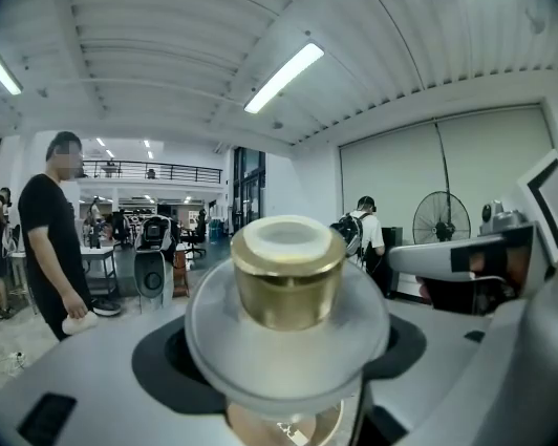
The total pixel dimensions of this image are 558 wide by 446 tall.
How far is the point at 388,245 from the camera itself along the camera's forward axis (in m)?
1.743

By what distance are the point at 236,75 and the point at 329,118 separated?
168.6 centimetres

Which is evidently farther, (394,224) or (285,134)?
(285,134)

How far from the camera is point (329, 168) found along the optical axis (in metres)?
2.851

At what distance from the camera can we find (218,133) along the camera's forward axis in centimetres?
253.9

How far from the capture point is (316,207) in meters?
3.196

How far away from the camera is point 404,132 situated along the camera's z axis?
189.8 centimetres

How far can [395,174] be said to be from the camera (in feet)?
6.912

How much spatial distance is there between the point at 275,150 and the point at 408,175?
8.564 ft

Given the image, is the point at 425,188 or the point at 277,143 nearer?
the point at 425,188

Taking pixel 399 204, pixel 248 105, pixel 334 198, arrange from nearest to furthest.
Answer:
pixel 248 105, pixel 399 204, pixel 334 198

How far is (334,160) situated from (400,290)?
2455 millimetres

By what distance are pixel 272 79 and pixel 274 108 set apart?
98.9 cm

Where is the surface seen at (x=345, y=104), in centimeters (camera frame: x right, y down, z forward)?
(101.2, -180.0, 197.3)

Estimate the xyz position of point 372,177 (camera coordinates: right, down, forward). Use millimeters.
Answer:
(1591, -763, 2412)

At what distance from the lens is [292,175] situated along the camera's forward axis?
147.23 inches

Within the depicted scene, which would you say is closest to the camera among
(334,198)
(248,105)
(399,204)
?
(248,105)

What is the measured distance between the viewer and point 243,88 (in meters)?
1.684

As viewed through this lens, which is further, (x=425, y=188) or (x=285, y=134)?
(x=285, y=134)

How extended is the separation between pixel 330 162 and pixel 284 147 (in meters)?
1.191

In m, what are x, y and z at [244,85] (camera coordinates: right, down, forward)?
(-0.436, -1.758, 1.627)

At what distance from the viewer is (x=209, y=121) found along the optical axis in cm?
235.0

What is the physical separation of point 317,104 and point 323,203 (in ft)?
5.754
